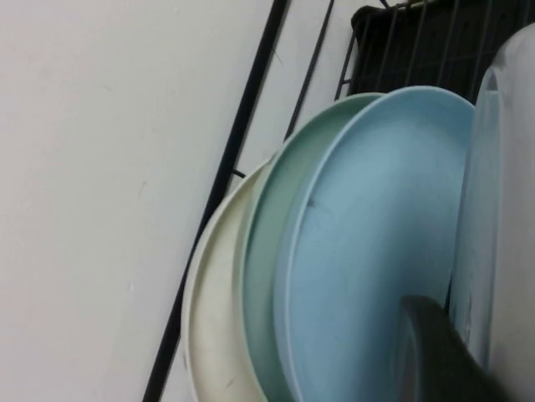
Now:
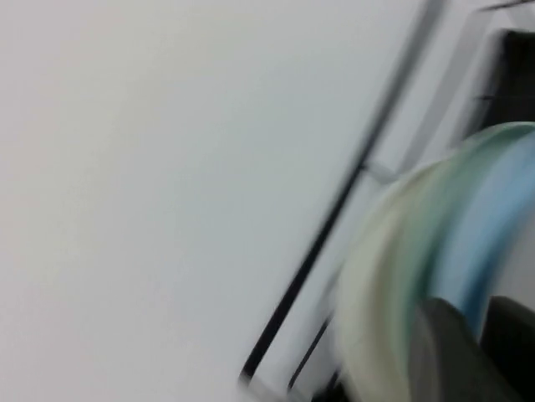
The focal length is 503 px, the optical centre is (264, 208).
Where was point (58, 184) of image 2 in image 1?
out of view
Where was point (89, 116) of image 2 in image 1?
out of view
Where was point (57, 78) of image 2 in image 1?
out of view
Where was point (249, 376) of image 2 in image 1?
out of view
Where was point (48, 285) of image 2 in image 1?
out of view
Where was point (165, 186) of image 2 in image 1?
out of view
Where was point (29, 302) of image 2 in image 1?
out of view
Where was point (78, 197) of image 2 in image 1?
out of view
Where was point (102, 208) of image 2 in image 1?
out of view
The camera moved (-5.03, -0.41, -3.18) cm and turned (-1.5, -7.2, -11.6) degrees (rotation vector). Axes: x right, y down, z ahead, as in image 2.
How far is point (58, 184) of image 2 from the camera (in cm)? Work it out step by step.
Match in image 1: out of view, so can't triangulate
Depth ≈ 32.1 cm
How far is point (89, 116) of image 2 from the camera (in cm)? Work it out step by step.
Match in image 1: out of view, so can't triangulate
Depth ≈ 32.6 cm
